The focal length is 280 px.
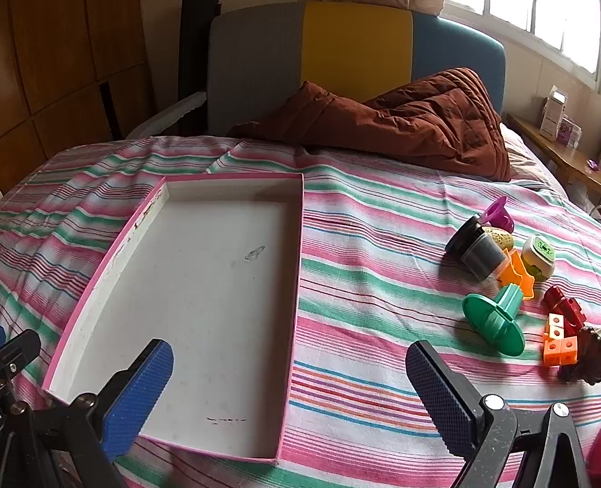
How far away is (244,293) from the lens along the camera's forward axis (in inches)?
9.26

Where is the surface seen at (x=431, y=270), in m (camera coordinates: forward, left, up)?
(0.269, -0.137, -0.026)

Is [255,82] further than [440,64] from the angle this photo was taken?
Yes

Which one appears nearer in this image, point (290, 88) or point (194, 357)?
point (194, 357)

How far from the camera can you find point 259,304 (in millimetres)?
227

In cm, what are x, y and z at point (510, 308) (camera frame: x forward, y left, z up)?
(19.4, -19.0, -5.5)

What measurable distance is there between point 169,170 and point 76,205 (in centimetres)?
18.5

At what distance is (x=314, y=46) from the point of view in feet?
2.584

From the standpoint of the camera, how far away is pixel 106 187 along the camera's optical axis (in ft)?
1.295

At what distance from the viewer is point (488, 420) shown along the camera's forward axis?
0.054 meters

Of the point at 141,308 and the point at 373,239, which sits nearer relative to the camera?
the point at 141,308

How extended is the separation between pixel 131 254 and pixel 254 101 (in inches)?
34.24

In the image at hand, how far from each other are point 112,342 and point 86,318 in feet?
0.116

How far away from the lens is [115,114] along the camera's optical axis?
97.7cm

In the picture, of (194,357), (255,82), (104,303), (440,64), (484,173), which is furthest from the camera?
(255,82)

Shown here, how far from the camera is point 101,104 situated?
89.3 centimetres

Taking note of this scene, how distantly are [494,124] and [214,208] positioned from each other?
0.574m

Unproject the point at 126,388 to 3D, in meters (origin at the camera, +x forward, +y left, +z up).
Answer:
(0.065, 0.054, -0.044)

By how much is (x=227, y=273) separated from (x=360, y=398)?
15.9 centimetres

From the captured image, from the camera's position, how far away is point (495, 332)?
7.67 inches

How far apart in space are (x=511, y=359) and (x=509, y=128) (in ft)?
4.090

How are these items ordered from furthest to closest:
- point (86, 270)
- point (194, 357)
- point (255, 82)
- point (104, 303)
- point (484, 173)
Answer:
point (255, 82), point (484, 173), point (86, 270), point (104, 303), point (194, 357)

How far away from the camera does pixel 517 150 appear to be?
1.685 ft
